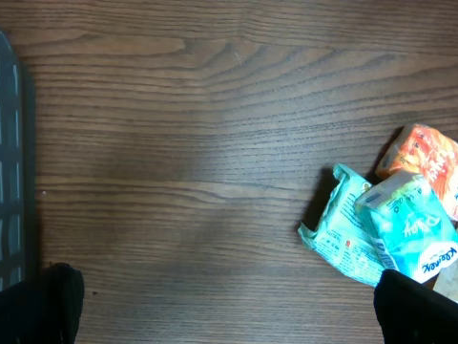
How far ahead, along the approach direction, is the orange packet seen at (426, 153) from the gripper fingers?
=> 6.4 inches from the fingertips.
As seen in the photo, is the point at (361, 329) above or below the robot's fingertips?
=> The point at (361, 329) appears below the robot's fingertips in the photo.
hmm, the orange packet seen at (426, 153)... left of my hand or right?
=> It's right for the orange packet seen at (426, 153).
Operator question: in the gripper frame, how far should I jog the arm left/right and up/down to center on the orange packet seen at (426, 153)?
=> You'd move 6.4 inches to the right and 0.9 inches down.
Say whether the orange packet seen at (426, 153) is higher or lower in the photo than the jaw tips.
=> In the photo, the orange packet seen at (426, 153) appears higher than the jaw tips.
